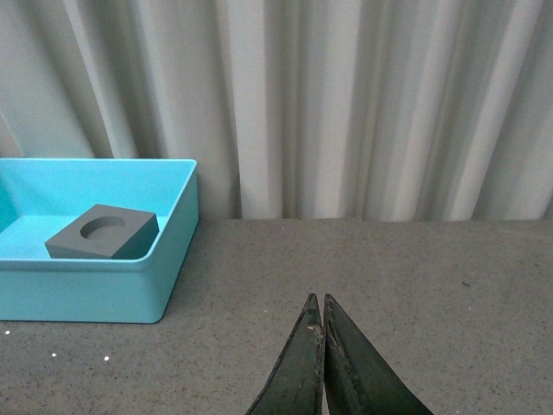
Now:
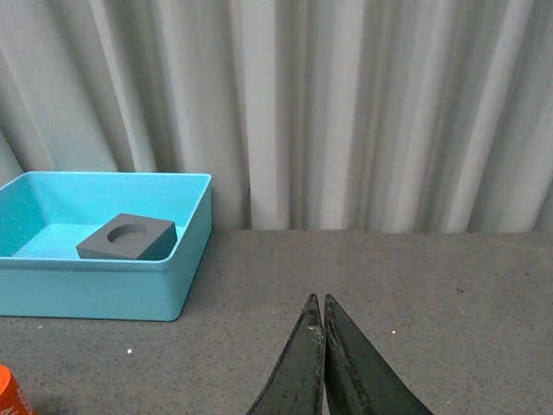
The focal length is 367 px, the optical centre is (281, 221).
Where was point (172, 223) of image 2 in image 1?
[152, 214]
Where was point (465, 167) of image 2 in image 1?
[471, 150]
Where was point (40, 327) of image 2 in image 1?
[8, 332]
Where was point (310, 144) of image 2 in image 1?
[304, 126]
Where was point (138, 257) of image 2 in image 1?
[114, 254]
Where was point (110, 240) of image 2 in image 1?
[84, 236]
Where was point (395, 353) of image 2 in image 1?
[398, 356]
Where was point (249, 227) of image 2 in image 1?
[239, 216]
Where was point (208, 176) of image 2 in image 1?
[194, 162]
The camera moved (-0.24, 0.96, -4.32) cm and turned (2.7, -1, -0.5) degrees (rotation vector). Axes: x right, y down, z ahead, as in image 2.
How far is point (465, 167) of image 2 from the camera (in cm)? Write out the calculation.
In image 1: (471, 150)
Lens distortion: small
Corrected for the turn = (471, 150) rotated by (-2.7, 1, 0.5) degrees = (478, 169)
Disparity in x = 478 - 465 = 13 px
Pixels from centre = 478 - 281 = 197 px
Depth = (focal length * move right - pixels from centre * move ahead) / disparity = (367 * (-0.24) - 197 * (-4.32)) / 13 = (-88.08 - (-851.04)) / 13 = 762.96 / 13 = 58.7 cm
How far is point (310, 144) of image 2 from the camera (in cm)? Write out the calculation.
In image 1: (304, 126)
Lens distortion: small
Corrected for the turn = (304, 126) rotated by (-2.7, 1, 0.5) degrees = (311, 144)
Disparity in x = 311 - 310 = 1 px, too small to triangulate
Depth ~ 60.6 cm
